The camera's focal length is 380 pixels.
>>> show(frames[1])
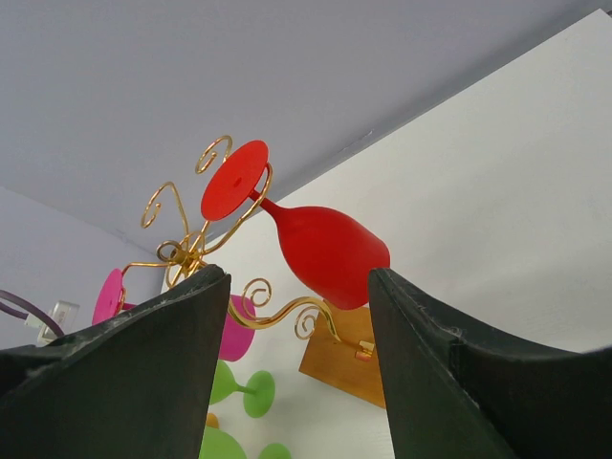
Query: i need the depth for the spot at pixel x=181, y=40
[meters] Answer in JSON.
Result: {"answer_m": 0.611}
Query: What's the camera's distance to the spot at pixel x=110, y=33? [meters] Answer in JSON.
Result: {"answer_m": 0.595}
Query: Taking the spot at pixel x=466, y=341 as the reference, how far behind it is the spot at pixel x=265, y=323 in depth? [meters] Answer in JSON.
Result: {"answer_m": 0.335}
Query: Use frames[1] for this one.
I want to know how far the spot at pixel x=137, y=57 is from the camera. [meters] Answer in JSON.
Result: {"answer_m": 0.630}
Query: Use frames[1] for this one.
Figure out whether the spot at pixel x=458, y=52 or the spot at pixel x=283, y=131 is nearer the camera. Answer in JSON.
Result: {"answer": "spot at pixel x=458, y=52"}
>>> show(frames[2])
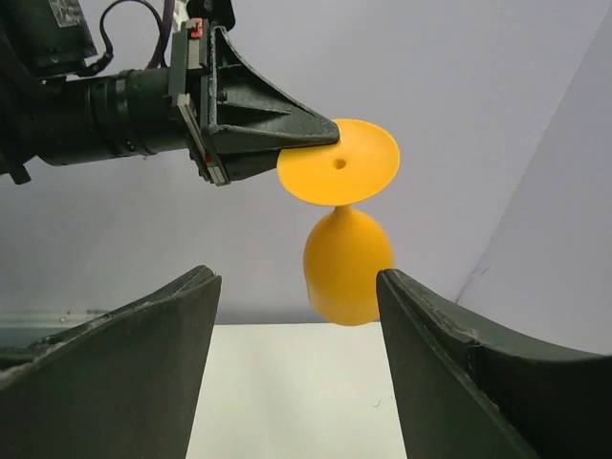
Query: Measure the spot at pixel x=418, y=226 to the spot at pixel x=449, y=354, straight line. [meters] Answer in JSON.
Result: {"answer_m": 0.736}
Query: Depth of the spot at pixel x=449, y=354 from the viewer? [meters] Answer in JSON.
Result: {"answer_m": 0.079}
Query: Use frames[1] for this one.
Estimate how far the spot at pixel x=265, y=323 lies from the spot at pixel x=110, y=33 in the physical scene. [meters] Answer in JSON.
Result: {"answer_m": 0.527}
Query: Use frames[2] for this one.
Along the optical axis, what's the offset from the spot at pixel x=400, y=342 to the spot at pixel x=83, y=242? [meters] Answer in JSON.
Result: {"answer_m": 0.516}
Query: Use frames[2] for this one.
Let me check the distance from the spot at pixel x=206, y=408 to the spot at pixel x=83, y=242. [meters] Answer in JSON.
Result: {"answer_m": 0.344}
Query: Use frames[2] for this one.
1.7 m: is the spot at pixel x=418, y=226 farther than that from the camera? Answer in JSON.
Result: {"answer": false}
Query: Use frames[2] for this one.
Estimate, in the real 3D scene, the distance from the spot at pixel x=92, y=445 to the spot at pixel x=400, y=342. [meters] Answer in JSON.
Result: {"answer_m": 0.084}
